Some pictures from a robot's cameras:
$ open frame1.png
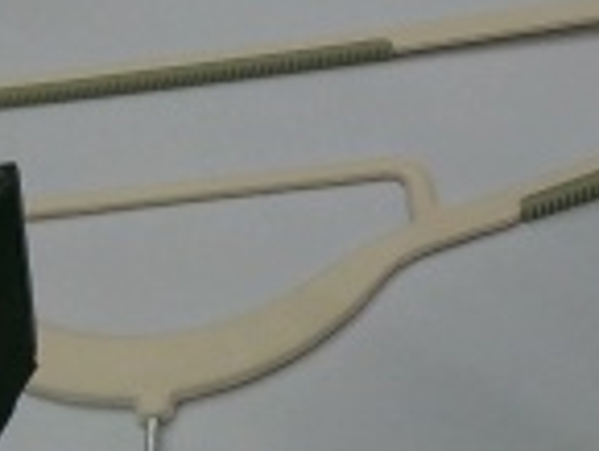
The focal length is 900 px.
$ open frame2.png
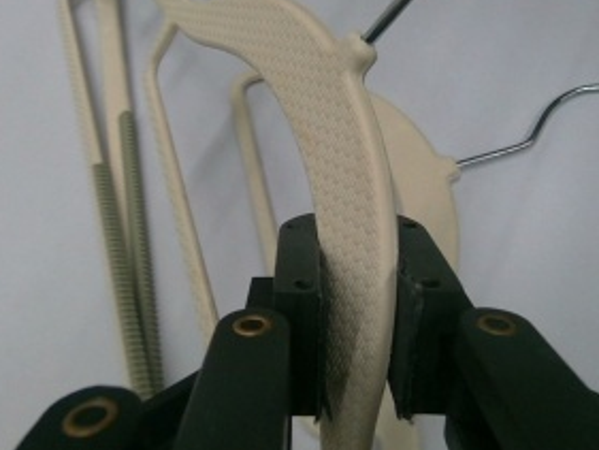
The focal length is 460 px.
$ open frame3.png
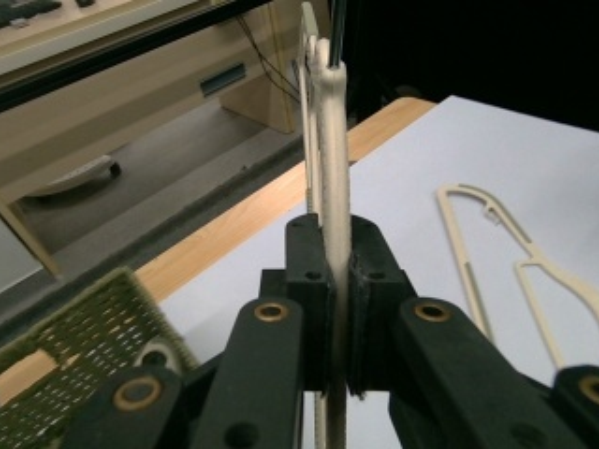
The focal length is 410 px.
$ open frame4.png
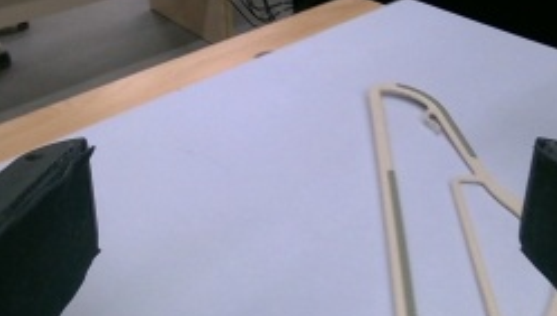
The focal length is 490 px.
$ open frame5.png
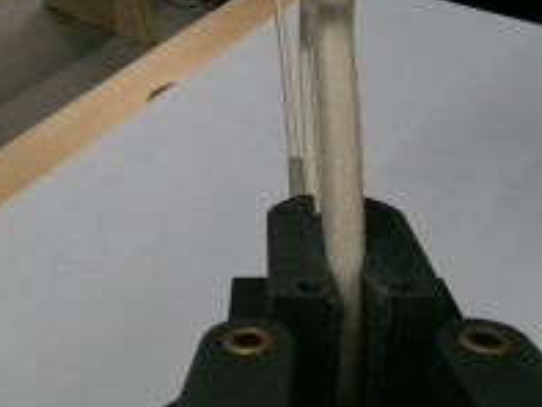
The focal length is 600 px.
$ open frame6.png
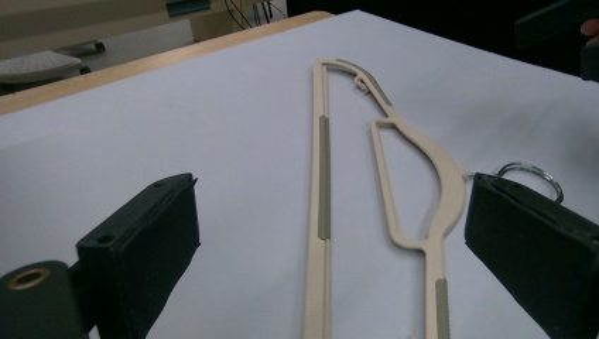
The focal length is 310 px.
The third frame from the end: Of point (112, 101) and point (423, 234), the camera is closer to point (423, 234).
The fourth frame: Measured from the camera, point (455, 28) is 24.7 inches away.
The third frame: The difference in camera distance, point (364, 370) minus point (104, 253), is -54.7 inches.
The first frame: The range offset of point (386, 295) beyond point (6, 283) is 5.8 inches.
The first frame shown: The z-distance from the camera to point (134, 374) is 9.0 inches.
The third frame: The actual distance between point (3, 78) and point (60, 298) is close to 27.6 inches.
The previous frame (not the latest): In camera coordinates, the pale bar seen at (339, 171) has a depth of 3.4 inches.
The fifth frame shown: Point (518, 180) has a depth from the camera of 16.5 inches.
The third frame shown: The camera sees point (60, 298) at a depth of 52.6 inches.
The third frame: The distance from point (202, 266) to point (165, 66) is 43.8 inches.
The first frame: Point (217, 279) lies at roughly 9.7 inches from the camera.
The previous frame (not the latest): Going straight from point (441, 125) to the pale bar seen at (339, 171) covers 16.0 inches.
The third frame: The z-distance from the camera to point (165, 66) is 55.1 inches.
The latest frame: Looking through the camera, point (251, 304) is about 7.3 inches away.
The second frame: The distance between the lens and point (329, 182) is 3.4 inches.
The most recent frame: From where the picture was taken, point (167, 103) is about 13.5 inches away.
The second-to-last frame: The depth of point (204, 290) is 15.2 inches.
